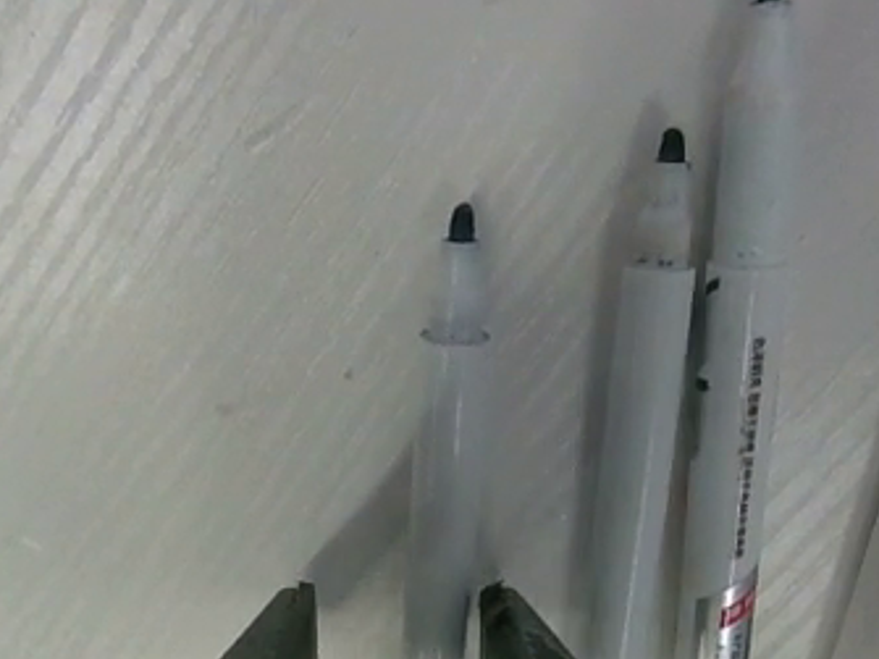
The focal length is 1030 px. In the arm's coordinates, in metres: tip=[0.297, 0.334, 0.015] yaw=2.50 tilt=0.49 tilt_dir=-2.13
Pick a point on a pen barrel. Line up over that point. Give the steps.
Pen barrel: at (654, 303)
Where the gripper would land: (399, 597)
Gap right in the image ≈ 0.031 m
Gap up in the image ≈ 0.045 m
Image right, in the arm's axes = (cos(yaw), sin(yaw)) = (cos(2.50), sin(2.50)) = (-0.801, 0.598)
Image up, in the arm's axes = (-sin(yaw), cos(yaw)) = (-0.598, -0.801)
Move = gap right * image right + gap up * image up = 0.031 * (-0.801, 0.598) + 0.045 * (-0.598, -0.801) = (-0.052, -0.018) m
Target = tip + move = (0.297, 0.334) + (-0.052, -0.018) = (0.245, 0.316) m
Length of the move = sqrt((-0.052)^2 + (-0.018)^2) = 0.055 m
Already lined up (within 0.02 m)? 0.055 >= 0.02, so no
